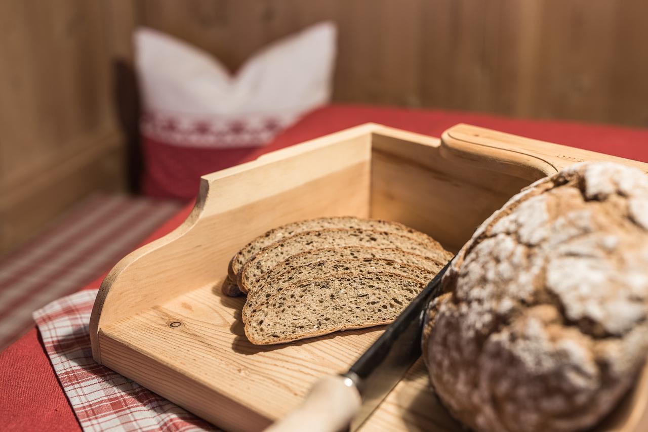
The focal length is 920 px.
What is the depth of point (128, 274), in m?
0.60
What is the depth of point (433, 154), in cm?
70.0
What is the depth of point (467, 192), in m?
0.68
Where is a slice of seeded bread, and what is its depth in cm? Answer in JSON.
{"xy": [315, 226], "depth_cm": 68.0}
